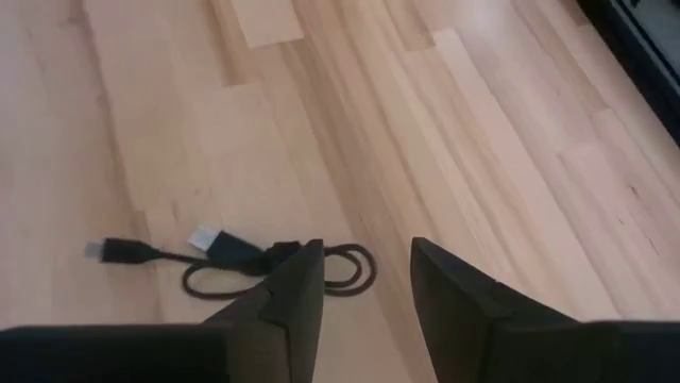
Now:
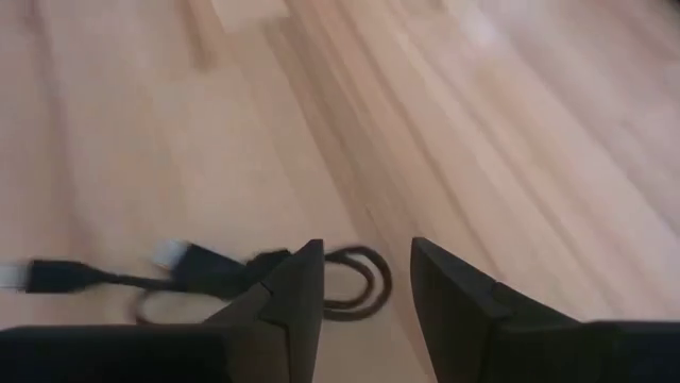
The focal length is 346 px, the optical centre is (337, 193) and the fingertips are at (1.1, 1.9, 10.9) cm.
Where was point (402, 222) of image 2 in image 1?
[385, 224]
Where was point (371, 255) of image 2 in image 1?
[361, 250]
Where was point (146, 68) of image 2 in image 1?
[181, 76]
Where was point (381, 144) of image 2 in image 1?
[372, 156]
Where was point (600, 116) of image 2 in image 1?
[542, 148]
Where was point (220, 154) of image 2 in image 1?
[243, 157]
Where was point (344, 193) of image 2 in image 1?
[342, 197]
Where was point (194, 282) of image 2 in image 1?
[225, 262]
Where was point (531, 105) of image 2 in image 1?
[490, 134]
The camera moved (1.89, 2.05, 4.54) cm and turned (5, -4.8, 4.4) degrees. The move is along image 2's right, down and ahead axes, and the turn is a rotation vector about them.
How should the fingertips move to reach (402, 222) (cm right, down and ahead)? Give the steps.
In image 1: (385, 224)
Lens distortion: small
Without the rotation = (385, 224) rotated by (-5, 4.8, -4.4) degrees = (419, 250)
Disparity in y = 250 - 222 = 28 px
Pixels from centre = 250 - 193 = 57 px
Depth = (focal length * move down - pixels from centre * move ahead) / disparity = (346 * 2.05 - 57 * 4.54) / 28 = (709.3 - 258.78) / 28 = 450.52 / 28 = 16.1 cm
Right of the camera = (x - centre x) * depth / focal length = (402 - 337) * 16.1 / 346 = 3.0 cm
Down from the camera = (y - centre y) * depth / focal length = (222 - 193) * 16.1 / 346 = 1.3 cm
From the fingertips = (right, down, depth) - fingertips = (3.0, 1.3, 16.1) - (1.1, 1.9, 10.9) = (1.9, -0.6, 5.2) cm
Between the fingers? no
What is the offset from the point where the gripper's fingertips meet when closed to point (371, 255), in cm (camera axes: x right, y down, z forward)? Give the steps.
In image 1: (361, 250)
Lens distortion: small
Without the rotation = (361, 250) rotated by (-5, 4.8, -4.4) degrees = (397, 279)
Disparity in x = 397 - 371 = 26 px
Pixels from centre = 397 - 337 = 60 px
Depth = (focal length * move right - pixels from centre * move ahead) / disparity = (346 * 1.89 - 60 * 4.54) / 26 = (653.94 - 272.4) / 26 = 381.54 / 26 = 14.7 cm
Right of the camera = (x - centre x) * depth / focal length = (371 - 337) * 14.7 / 346 = 1.4 cm
Down from the camera = (y - centre y) * depth / focal length = (255 - 193) * 14.7 / 346 = 2.6 cm
From the fingertips = (right, down, depth) - fingertips = (1.4, 2.6, 14.7) - (1.1, 1.9, 10.9) = (0.3, 0.7, 3.8) cm
Between the fingers? no
